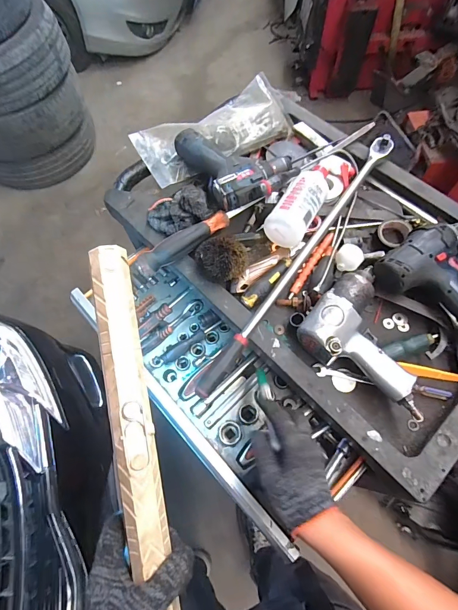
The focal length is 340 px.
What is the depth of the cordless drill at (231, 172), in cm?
64.0
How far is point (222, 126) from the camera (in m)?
0.68
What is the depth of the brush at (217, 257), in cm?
57.8
